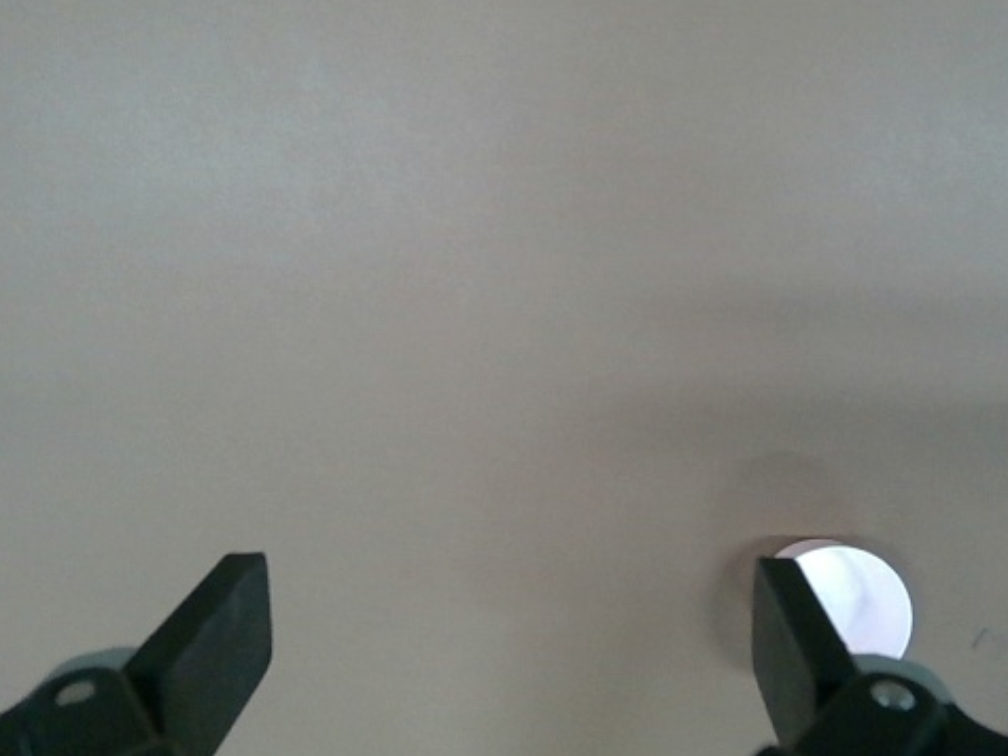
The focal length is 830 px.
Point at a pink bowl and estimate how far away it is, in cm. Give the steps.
Location: (858, 599)
Opposite edges: (823, 545), (904, 652)
Size in the image = sqrt((904 - 823)^2 + (652 - 545)^2) = 134 px
True size ≈ 10.4 cm
Distance from the camera = focal length * true size / size in the image = 830 * 10.4 / 134 = 64.4 cm
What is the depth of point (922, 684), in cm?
11.4
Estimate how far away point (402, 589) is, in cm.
64.6
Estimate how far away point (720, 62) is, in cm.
61.1
